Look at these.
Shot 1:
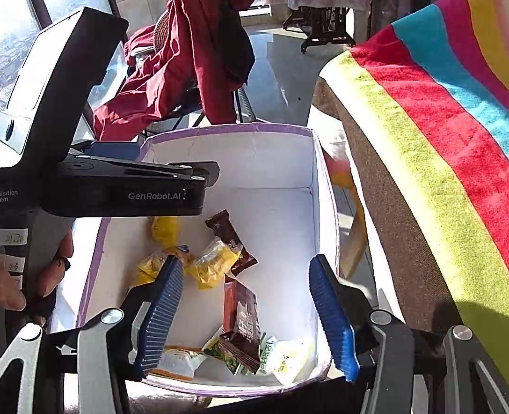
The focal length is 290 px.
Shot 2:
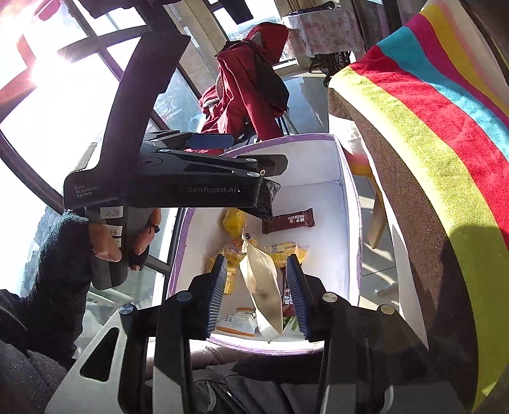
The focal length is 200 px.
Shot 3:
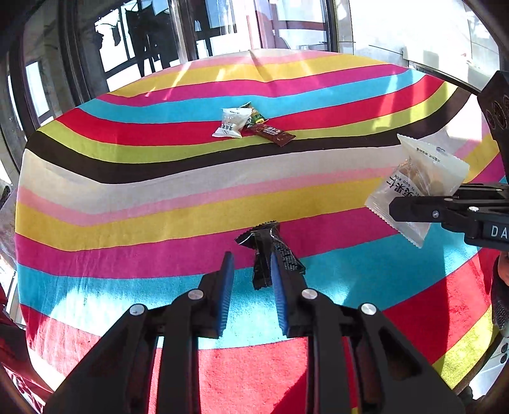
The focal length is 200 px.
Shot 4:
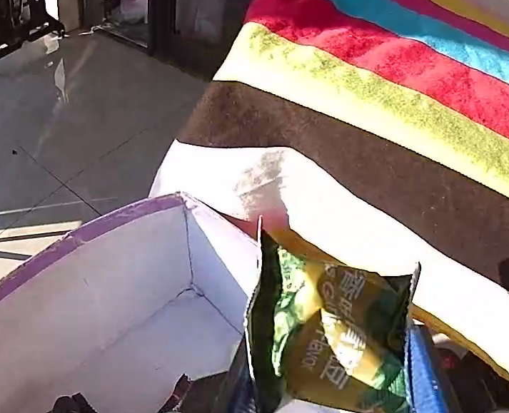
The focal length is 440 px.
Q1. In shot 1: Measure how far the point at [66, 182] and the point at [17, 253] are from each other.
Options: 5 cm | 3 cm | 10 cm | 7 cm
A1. 5 cm

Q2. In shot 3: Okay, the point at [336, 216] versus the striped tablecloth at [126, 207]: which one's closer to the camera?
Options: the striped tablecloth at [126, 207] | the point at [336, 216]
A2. the point at [336, 216]

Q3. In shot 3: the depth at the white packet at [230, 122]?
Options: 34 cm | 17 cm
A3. 34 cm

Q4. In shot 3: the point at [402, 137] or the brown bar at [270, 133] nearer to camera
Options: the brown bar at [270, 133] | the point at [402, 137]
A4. the point at [402, 137]

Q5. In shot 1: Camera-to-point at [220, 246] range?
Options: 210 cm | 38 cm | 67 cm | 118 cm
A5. 38 cm

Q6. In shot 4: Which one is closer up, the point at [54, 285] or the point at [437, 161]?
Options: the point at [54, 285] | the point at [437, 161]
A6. the point at [437, 161]

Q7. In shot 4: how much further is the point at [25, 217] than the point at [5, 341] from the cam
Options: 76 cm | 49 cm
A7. 76 cm

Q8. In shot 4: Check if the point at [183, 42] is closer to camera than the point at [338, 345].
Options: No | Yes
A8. No

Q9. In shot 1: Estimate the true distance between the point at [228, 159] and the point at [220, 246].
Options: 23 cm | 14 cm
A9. 14 cm

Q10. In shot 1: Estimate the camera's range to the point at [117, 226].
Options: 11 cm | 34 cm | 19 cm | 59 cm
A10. 34 cm

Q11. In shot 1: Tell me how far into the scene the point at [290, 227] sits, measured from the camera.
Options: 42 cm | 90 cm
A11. 42 cm

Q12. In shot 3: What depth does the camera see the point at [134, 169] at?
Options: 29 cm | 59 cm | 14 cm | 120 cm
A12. 29 cm

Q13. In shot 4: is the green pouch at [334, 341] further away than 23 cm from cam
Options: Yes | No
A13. No

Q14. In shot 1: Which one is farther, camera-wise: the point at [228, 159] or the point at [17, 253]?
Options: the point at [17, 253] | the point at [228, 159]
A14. the point at [228, 159]

